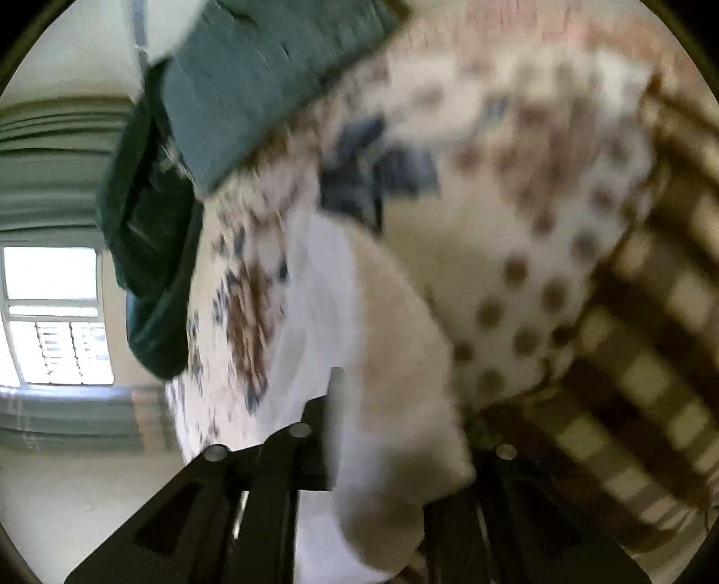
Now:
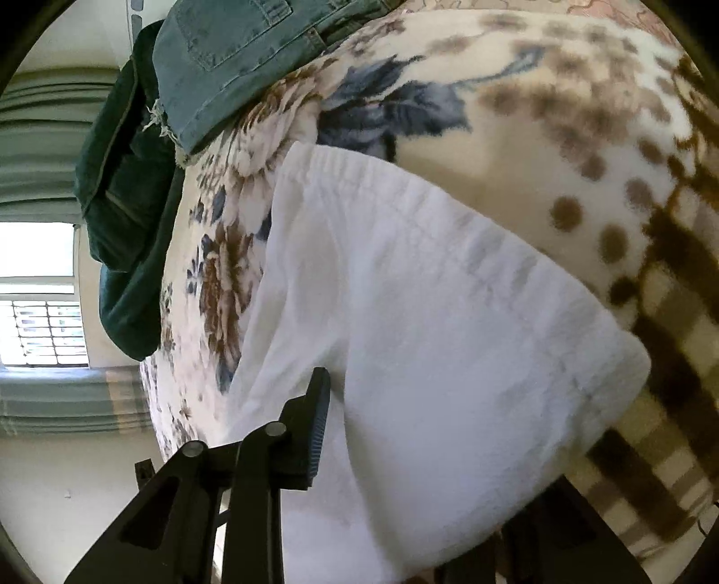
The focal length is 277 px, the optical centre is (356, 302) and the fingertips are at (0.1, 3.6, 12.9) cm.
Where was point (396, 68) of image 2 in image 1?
[382, 129]
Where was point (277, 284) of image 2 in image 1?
[296, 325]
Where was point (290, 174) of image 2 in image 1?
[298, 235]
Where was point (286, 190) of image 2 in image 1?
[297, 250]
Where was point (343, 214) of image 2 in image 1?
[339, 279]
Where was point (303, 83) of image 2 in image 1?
[305, 135]
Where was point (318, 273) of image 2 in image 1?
[325, 318]
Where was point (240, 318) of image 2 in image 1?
[265, 349]
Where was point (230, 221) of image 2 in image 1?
[251, 261]
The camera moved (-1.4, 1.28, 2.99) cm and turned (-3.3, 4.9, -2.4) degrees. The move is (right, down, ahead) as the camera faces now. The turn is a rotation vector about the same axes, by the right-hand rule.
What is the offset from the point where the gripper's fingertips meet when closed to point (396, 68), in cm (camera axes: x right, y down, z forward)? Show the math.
Same point in image 1: (382, 129)
Lens distortion: too large to triangulate
Estimated depth ≈ 11.4 cm
Right of the camera ≈ 2.2 cm
Down from the camera ≈ -13.4 cm
Offset = (right, down, depth) - fingertips = (2.2, -13.4, 11.4) - (0.1, 3.6, 12.9) = (2.1, -17.0, -1.5) cm
Would closing now pinch that exact spot? no
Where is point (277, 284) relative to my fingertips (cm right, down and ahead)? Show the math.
Same point in image 1: (296, 325)
Lens distortion: small
Without the rotation = (296, 325) rotated by (3.3, -4.9, 2.4) degrees = (270, 306)
Shift in y = 306 - 284 = 22 px
Pixels from centre = 306 - 302 = 4 px
Depth = (focal length · move down - pixels from centre · move ahead) / shift = (277 · 1.28 - 4 · 2.99) / 22 = (354.56 - 11.96) / 22 = 342.6 / 22 = 15.6 cm
Right of the camera ≈ -4.6 cm
Down from the camera ≈ -1.1 cm
Offset = (right, down, depth) - fingertips = (-4.6, -1.1, 15.6) - (0.1, 3.6, 12.9) = (-4.7, -4.7, 2.7) cm
Would closing now pinch that exact spot? no
